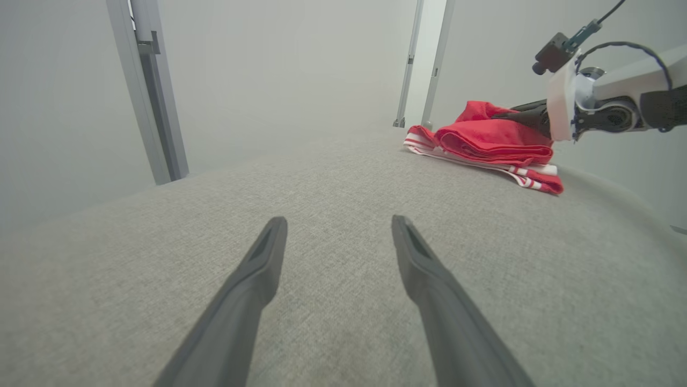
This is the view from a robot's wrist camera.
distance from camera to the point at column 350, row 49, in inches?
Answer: The camera is 31.6in from the point at column 350, row 49.
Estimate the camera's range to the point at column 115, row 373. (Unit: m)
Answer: The camera is 0.094m from the point at column 115, row 373.
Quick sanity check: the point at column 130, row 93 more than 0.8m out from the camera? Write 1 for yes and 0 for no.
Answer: 0
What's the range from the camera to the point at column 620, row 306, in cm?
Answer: Close to 14.8cm.
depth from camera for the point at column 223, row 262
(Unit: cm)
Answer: It's 14.9cm away.
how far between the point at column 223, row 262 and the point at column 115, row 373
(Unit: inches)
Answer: Just about 2.6in.
